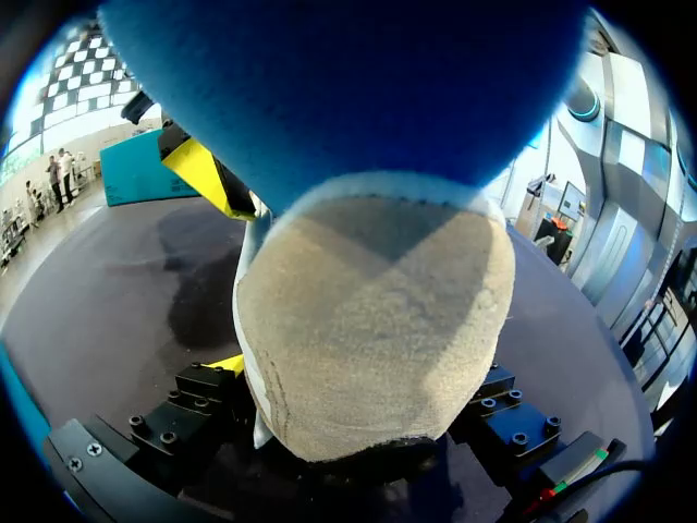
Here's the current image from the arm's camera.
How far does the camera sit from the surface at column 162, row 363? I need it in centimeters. Roughly 10.2 centimeters.
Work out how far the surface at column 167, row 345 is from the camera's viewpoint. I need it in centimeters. Roughly 11.3 centimeters.
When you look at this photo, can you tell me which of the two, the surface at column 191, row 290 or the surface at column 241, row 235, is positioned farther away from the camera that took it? The surface at column 241, row 235.
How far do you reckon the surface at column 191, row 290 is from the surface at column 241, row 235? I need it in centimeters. Roughly 9.7 centimeters.
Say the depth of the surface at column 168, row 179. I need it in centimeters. Roughly 30.6 centimeters.
